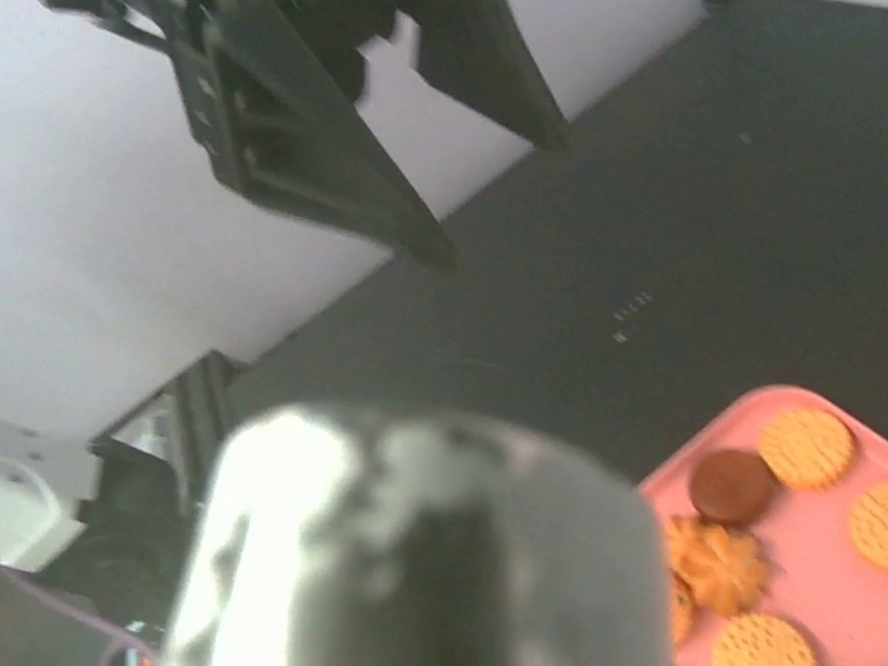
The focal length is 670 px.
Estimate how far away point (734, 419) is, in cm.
39.9
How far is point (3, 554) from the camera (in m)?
0.364
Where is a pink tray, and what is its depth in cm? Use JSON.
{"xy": [879, 620], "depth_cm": 30.7}
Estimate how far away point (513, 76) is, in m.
0.243
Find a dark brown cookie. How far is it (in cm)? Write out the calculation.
Position in the image: (730, 488)
Edge pixels: (692, 479), (771, 495)
Apparent size = √((771 - 692)² + (495 - 479)²) = 81 px
True size ≈ 4.2 cm
Distance from the camera = focal length × true size / apparent size = 670 × 4.2 / 81 = 34.7 cm
